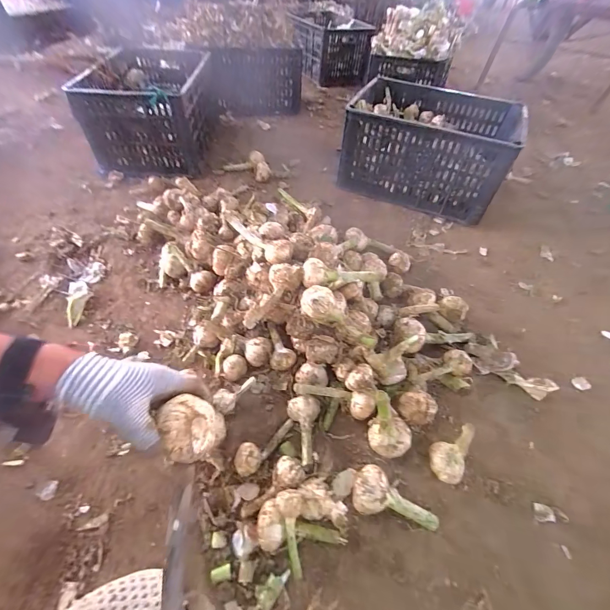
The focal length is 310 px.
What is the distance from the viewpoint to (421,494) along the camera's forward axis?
1.447 ft

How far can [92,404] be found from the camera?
27.9cm

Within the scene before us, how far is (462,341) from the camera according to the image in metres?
0.60

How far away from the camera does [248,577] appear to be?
381 mm

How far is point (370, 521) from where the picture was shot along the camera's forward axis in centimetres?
42.0

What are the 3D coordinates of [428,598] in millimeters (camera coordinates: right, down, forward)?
(151, 359, 376)

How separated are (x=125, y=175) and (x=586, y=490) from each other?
124.4 cm

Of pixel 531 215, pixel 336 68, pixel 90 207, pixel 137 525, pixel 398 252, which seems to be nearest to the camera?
pixel 137 525

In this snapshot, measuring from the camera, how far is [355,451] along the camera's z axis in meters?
0.48

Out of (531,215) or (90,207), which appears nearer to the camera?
(90,207)

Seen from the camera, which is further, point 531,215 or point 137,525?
point 531,215

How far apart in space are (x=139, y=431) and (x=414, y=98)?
3.503ft

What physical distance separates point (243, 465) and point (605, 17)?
233.9cm

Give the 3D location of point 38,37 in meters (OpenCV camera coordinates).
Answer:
(-1.463, -1.472, 1.688)

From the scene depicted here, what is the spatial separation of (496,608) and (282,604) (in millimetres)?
260

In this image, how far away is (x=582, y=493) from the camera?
0.47 meters

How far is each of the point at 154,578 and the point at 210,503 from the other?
94 millimetres

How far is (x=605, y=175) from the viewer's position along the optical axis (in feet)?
3.43

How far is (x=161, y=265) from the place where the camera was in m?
0.67

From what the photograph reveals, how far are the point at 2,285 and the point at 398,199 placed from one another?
0.99 metres

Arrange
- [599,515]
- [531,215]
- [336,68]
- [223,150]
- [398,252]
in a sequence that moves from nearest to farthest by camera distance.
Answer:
[599,515] < [398,252] < [531,215] < [223,150] < [336,68]

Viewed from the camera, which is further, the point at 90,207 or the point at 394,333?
the point at 90,207

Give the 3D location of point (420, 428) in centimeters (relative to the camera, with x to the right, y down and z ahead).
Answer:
(18.7, 19.9, 49.5)
